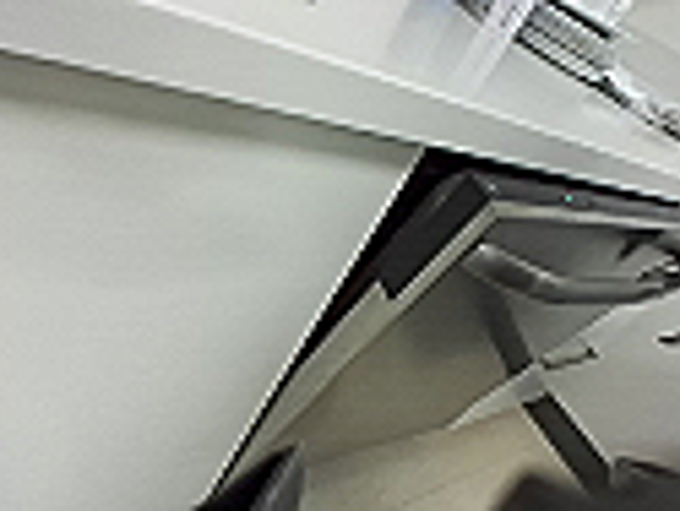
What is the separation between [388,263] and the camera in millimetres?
461

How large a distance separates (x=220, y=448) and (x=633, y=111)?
1.054 metres

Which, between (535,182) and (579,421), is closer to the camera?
(535,182)

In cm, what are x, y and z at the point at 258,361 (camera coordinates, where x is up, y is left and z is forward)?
(-11.0, 8.4, 51.6)

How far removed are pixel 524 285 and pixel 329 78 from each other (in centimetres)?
27.2

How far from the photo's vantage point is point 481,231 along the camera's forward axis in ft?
1.392

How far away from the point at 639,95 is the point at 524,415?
3.312ft

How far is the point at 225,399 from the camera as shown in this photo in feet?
1.802

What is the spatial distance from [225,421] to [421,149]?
1.317ft

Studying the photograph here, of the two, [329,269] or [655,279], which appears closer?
[329,269]

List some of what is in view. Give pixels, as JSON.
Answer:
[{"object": "bar handle", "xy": [568, 279]}]

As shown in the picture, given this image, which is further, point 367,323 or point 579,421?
point 579,421

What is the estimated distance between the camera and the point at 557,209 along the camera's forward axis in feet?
1.467

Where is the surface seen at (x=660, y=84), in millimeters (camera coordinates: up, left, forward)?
(446, -833, 1233)

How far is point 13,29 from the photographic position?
186 mm

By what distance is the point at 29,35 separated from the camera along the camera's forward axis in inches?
7.45

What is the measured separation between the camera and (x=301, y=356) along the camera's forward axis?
0.561m

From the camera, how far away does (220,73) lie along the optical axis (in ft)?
0.757
